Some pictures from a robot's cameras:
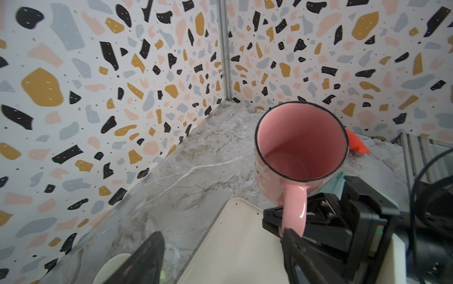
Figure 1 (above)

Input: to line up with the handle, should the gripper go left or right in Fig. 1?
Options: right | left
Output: right
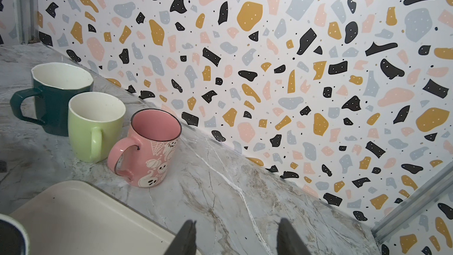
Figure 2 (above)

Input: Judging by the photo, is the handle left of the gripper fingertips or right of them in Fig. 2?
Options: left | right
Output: left
